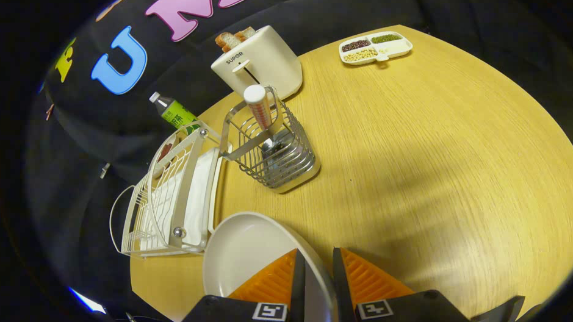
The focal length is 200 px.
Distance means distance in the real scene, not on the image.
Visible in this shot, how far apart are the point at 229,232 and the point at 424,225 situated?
0.687ft

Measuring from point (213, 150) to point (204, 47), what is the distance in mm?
472

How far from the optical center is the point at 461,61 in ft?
0.637

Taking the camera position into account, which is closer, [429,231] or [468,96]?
[429,231]

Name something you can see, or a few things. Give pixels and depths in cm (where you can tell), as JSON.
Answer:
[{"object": "table", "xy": [441, 146], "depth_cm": 16.0}, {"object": "shiny wire-metal basket", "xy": [276, 158]}, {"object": "plate", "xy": [240, 249], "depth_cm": 21.4}]

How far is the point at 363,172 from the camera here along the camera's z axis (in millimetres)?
202

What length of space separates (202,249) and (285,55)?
42.1 cm

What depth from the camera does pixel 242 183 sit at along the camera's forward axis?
1.026 feet

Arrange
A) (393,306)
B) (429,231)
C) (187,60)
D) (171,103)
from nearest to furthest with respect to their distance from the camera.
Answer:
(393,306)
(429,231)
(171,103)
(187,60)

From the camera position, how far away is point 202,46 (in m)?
0.536

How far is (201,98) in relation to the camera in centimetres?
70.9

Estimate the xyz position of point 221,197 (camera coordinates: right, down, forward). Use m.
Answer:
(-0.111, 0.068, 0.323)

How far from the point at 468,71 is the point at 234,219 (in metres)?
0.412

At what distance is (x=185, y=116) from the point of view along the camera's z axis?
0.484 meters

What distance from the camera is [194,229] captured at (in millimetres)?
315

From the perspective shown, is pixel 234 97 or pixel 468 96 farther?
pixel 234 97

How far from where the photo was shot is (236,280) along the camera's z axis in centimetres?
19.5

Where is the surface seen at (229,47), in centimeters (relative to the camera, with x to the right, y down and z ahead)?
(-12.8, -26.7, 33.9)
